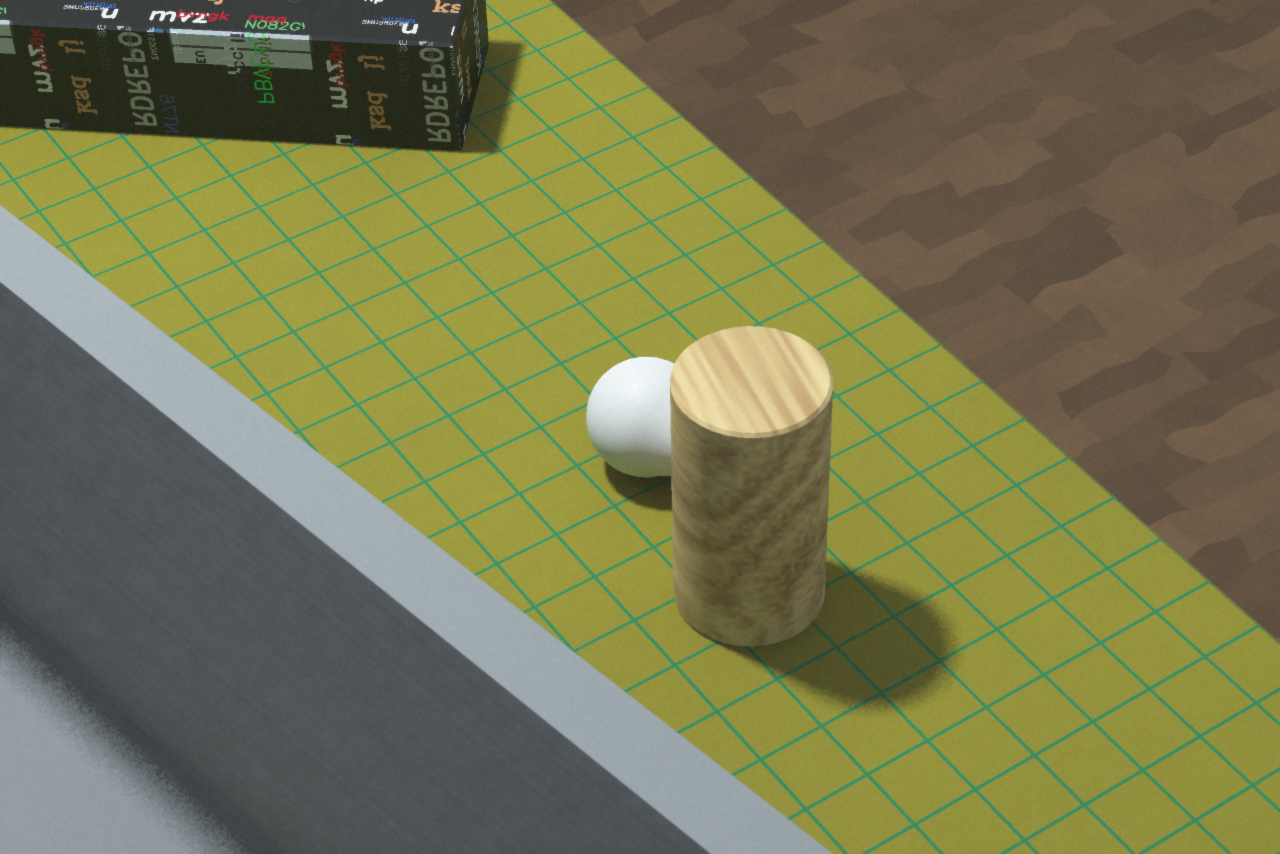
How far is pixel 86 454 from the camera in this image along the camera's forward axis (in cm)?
51.3

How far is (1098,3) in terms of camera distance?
2.180 meters

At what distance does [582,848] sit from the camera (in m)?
0.437

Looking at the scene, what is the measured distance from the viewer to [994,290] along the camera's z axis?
6.336 ft

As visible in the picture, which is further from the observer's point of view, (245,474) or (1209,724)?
(1209,724)

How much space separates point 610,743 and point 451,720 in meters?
0.041

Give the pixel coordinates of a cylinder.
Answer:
(750, 483)

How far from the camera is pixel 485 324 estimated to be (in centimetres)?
66.9

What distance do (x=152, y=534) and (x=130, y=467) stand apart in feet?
0.053

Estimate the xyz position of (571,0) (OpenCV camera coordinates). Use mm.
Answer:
(-56, -347, 2198)

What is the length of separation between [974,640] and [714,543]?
0.065 m

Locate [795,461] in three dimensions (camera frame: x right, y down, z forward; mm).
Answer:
(32, 7, 554)

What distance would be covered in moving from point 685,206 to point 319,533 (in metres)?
0.267

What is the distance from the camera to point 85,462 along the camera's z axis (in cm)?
51.6

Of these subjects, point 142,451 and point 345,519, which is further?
point 142,451

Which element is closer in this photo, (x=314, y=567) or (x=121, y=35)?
(x=314, y=567)

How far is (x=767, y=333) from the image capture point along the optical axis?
56.7 centimetres

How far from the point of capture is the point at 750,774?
1.856ft
